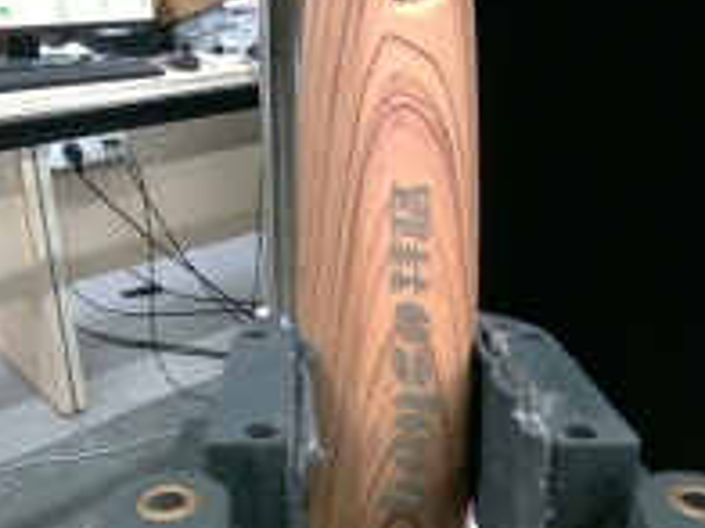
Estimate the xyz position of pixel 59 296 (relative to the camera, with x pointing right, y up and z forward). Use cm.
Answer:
(-62.3, -6.9, 163.5)

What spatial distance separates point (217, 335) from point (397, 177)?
203.3 centimetres

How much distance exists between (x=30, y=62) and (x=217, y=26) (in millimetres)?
460

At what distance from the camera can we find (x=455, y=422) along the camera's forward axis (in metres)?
0.097

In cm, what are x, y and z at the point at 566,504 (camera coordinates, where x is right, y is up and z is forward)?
(2.1, -2.4, 7.8)

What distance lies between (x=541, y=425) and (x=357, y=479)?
1.03 inches

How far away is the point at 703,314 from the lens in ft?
3.150

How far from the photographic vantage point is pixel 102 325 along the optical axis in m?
2.052

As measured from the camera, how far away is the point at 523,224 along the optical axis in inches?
44.00

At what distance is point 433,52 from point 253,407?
0.046 m

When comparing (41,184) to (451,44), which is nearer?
(451,44)

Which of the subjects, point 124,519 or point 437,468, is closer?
point 124,519

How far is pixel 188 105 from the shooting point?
49.69 inches

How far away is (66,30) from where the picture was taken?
1.802 m

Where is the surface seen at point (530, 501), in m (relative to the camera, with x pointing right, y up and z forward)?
(0.019, -0.025, 0.081)

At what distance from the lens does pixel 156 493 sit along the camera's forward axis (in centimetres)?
7.0

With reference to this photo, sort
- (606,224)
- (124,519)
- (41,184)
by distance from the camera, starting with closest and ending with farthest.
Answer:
(124,519)
(606,224)
(41,184)

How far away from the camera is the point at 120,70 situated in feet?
5.429

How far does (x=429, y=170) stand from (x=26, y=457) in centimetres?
169.2

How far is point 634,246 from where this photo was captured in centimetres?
100.9

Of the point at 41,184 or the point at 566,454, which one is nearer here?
the point at 566,454

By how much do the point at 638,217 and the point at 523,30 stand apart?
0.297 metres

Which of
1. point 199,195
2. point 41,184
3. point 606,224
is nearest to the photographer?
point 606,224
